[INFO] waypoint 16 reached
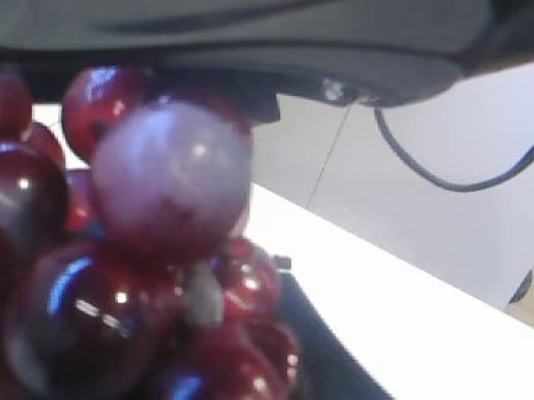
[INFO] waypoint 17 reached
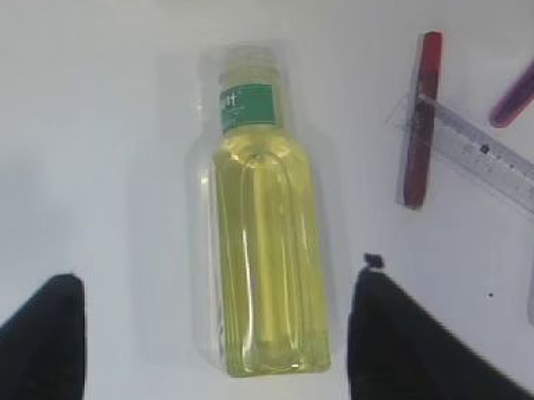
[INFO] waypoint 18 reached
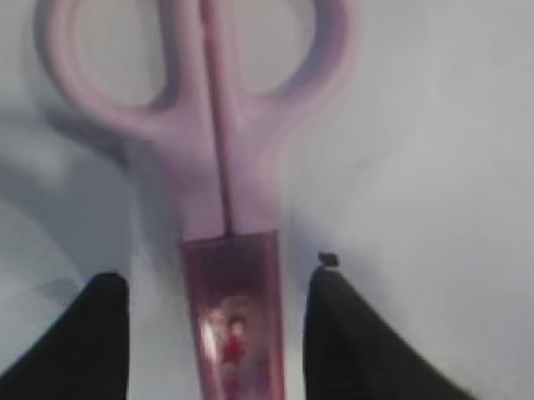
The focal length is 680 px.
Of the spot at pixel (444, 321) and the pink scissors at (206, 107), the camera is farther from the spot at pixel (444, 321).
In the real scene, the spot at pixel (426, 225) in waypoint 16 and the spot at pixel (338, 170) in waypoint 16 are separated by 0.2 m, point to point.
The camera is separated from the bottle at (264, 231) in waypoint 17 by 0.4 m.
